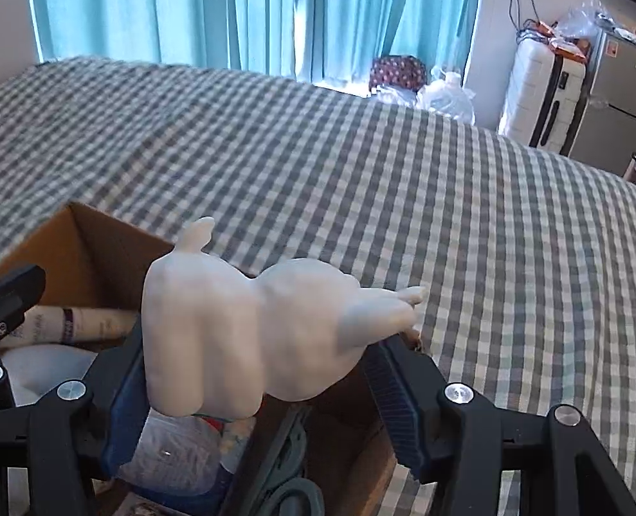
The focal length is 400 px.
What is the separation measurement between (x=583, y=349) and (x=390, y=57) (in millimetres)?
2016

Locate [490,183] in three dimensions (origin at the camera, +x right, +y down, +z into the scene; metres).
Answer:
(0.183, -0.072, 0.383)

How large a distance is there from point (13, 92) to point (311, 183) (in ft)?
1.786

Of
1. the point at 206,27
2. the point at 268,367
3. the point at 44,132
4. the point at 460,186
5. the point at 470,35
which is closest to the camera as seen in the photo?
the point at 268,367

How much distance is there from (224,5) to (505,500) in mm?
1467

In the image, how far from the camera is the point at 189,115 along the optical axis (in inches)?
17.15

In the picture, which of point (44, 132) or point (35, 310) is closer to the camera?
point (35, 310)

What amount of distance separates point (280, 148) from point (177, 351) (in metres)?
0.344

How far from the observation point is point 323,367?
95 mm

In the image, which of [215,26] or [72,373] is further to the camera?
[215,26]

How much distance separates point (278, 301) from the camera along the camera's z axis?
0.096 m

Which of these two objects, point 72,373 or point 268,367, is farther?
point 72,373

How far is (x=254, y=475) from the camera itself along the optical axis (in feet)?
0.659

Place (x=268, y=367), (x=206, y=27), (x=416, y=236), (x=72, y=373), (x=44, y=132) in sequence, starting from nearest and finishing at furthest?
(x=268, y=367) < (x=72, y=373) < (x=416, y=236) < (x=44, y=132) < (x=206, y=27)

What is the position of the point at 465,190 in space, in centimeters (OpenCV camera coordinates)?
(14.9, -6.3, 37.3)

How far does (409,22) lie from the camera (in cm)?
185.6

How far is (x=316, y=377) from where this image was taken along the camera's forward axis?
0.095m

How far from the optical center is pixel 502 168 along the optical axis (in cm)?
39.9

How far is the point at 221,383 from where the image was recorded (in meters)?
0.087

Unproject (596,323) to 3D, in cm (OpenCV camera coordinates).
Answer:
(23.1, 6.0, 26.5)

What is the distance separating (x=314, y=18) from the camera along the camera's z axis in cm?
189.2

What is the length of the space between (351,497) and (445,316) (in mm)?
176

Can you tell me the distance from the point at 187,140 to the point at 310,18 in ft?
6.218
